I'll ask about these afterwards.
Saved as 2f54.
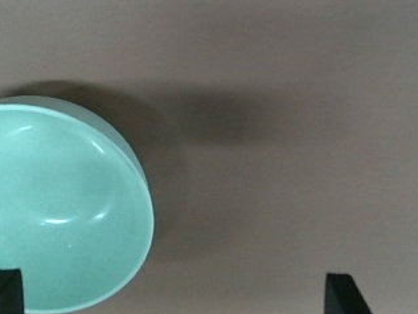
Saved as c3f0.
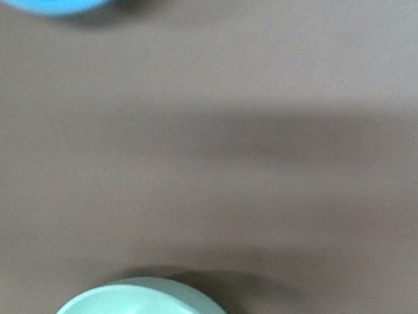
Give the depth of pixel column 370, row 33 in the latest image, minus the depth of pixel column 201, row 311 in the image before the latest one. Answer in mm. -104
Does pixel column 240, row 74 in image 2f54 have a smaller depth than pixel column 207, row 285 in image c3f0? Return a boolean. True
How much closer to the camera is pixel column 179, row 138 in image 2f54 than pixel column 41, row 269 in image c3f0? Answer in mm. 62
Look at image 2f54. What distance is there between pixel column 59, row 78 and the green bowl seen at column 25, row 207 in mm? 88
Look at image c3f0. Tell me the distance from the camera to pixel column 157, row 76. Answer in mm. 324
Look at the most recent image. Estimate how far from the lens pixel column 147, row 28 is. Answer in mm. 320
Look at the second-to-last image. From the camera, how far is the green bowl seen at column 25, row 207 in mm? 329
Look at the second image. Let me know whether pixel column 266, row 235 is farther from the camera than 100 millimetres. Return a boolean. True
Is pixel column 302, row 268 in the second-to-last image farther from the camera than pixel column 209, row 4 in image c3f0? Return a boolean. True
